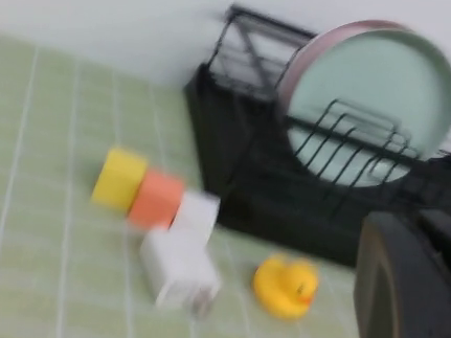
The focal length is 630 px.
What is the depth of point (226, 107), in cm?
77.6
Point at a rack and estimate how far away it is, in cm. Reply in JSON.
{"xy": [275, 200], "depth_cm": 63.5}
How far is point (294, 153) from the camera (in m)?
0.703
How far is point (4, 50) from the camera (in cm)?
73.0
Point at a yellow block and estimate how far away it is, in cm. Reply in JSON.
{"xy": [123, 169], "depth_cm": 53.4}
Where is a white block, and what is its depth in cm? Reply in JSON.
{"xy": [199, 209], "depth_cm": 53.8}
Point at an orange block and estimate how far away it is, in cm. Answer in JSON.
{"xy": [157, 202], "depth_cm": 52.5}
